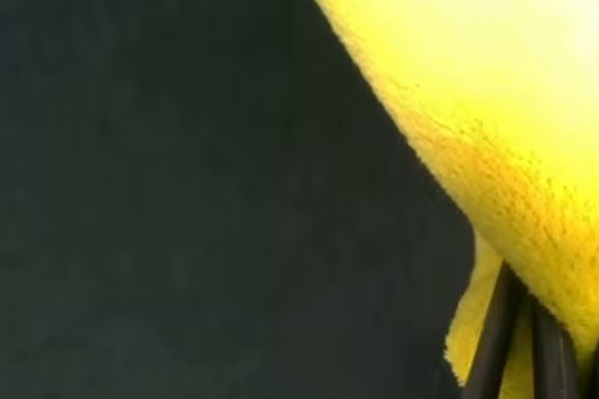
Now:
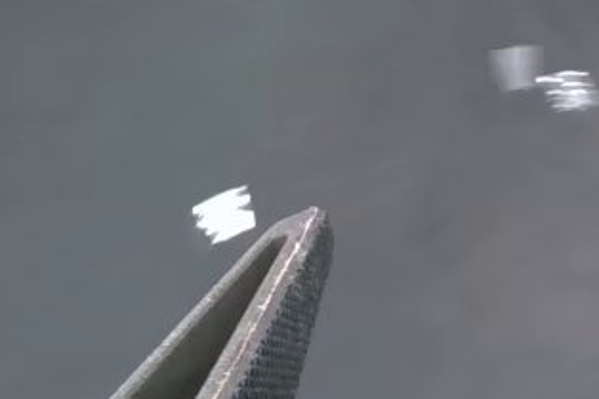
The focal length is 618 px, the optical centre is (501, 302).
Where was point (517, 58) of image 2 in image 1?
out of view
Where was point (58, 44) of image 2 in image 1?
out of view
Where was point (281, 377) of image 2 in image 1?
on the gripper
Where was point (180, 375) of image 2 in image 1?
on the gripper
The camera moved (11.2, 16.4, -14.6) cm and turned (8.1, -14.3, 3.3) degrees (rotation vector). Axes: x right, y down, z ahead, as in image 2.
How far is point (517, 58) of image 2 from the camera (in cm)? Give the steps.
In image 1: out of view, so can't triangulate
Estimated depth ≈ 40.3 cm
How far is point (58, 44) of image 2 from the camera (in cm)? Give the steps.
In image 1: out of view, so can't triangulate
Estimated depth ≈ 37.9 cm
